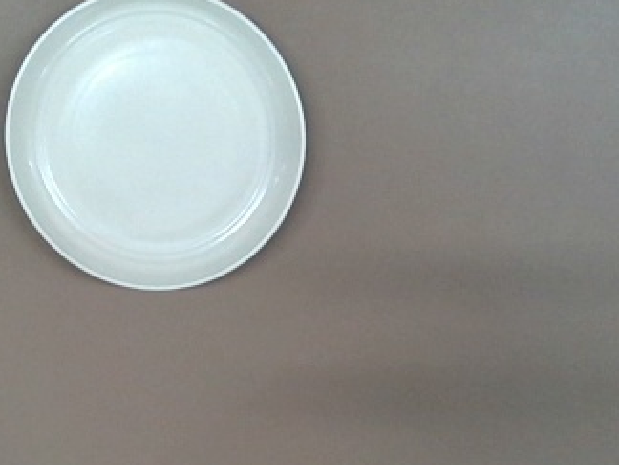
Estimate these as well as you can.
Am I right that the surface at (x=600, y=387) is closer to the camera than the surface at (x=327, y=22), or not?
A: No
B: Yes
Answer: A
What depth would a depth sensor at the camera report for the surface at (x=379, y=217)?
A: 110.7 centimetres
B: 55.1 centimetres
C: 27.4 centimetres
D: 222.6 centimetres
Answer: B
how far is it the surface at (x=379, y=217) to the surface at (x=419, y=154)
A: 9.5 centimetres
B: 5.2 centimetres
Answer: B
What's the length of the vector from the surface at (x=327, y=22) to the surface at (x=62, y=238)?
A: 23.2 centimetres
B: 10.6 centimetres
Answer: A
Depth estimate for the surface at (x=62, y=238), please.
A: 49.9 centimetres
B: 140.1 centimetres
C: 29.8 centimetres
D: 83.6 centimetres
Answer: A
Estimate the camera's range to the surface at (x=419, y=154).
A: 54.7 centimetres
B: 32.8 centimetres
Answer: A
